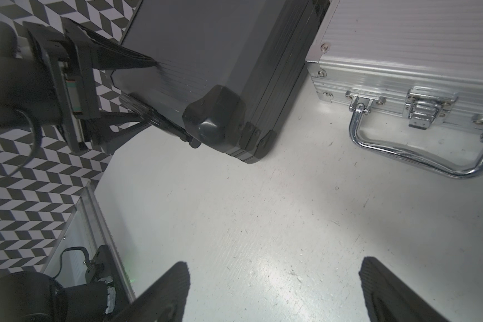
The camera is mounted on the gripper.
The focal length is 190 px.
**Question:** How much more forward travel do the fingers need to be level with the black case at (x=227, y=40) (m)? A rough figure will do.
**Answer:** I'd say 0.15 m.

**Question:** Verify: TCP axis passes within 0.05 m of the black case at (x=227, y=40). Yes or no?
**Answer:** no

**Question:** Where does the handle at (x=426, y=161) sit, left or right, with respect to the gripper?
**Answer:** For the handle at (x=426, y=161), it's right.

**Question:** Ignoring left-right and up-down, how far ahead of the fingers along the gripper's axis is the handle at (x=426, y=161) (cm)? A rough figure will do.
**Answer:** 8 cm ahead.

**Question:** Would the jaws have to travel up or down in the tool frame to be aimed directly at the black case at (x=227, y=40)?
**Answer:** It's up in the gripper's frame.

